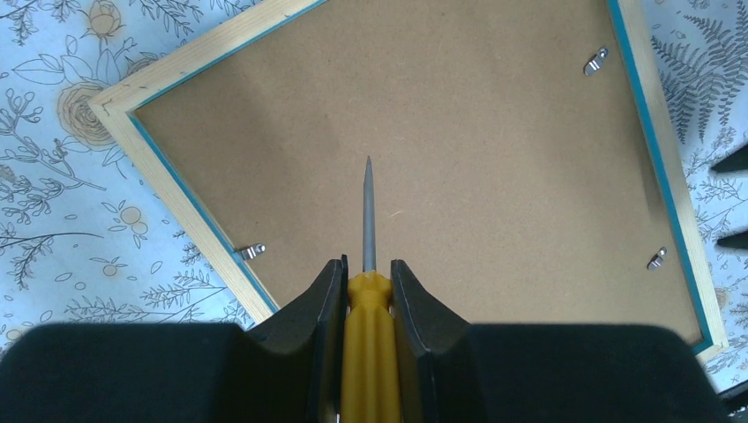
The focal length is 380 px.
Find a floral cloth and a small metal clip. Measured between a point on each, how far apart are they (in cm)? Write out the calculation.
Floral cloth: pixel (102, 262), depth ≈ 25.4 cm
Small metal clip: pixel (593, 65), depth ≈ 26.9 cm
Offset across the image ≈ 36.8 cm
Depth offset = 26.9 - 25.4 = 1.5 cm
Distance = √(offset across the image² + depth offset²) = √(36.8² + 1.5²) = 36.8 cm
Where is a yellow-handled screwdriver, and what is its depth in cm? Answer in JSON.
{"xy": [370, 392], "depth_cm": 8.8}
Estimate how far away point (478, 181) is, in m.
0.276
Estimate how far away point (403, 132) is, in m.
0.260
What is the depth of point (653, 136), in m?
0.291
